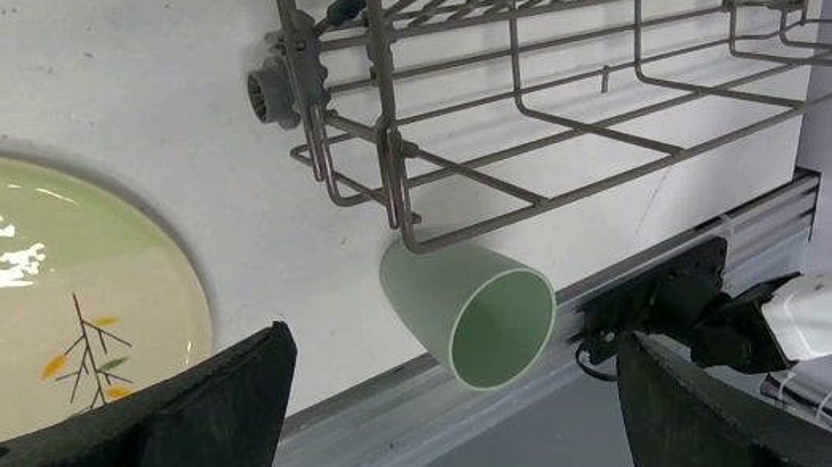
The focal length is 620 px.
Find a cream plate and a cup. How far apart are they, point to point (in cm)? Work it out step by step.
Cream plate: pixel (89, 307), depth ≈ 31.2 cm
Cup: pixel (509, 312), depth ≈ 39.7 cm
Offset in the image plane ≈ 21.7 cm
Depth offset = 39.7 - 31.2 = 8.5 cm
Straight-line distance = √(offset in the image plane² + depth offset²) = √(21.7² + 8.5²) = 23.3 cm
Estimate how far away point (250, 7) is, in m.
0.314
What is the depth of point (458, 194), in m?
0.435
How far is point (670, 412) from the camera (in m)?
0.108
